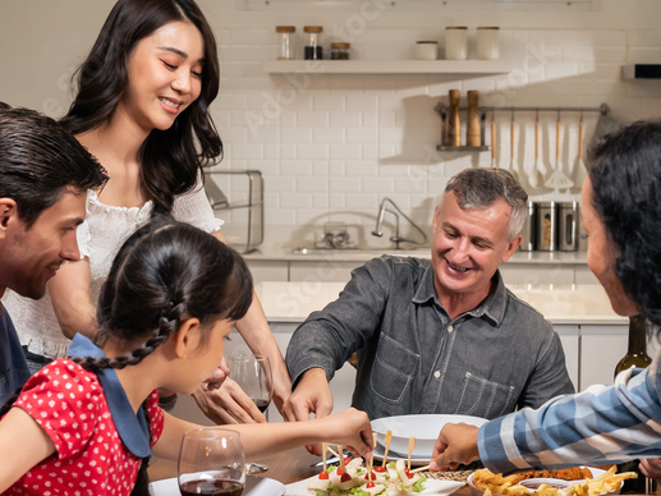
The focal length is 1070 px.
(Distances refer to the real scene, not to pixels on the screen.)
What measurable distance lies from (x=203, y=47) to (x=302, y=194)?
4.10m

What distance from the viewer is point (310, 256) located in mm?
6188

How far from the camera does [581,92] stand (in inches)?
264

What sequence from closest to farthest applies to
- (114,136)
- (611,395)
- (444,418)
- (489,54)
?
(611,395) → (444,418) → (114,136) → (489,54)

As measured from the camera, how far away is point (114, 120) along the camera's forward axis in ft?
9.07

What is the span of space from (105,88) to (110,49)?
0.10 metres

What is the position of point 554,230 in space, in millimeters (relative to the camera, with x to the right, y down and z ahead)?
(1351, -105, 6387)

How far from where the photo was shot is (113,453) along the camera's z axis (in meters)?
1.50

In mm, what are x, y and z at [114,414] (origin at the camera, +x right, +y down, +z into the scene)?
(-309, 240, 1535)

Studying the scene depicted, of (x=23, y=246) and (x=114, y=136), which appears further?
(x=114, y=136)

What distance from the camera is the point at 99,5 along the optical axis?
6899 millimetres

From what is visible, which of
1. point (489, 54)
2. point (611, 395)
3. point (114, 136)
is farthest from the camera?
point (489, 54)

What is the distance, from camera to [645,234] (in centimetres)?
129

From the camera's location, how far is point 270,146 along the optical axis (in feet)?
22.5

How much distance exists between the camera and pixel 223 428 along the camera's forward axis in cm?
148

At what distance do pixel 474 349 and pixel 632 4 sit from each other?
4.42 m

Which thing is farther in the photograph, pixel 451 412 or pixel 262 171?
pixel 262 171

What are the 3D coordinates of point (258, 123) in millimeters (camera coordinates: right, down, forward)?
(-448, -783, 6839)

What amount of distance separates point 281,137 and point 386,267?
12.8ft

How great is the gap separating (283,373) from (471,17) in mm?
4656

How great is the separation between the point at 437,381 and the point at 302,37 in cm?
429

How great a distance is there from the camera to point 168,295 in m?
1.56

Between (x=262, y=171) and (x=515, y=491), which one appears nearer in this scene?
(x=515, y=491)
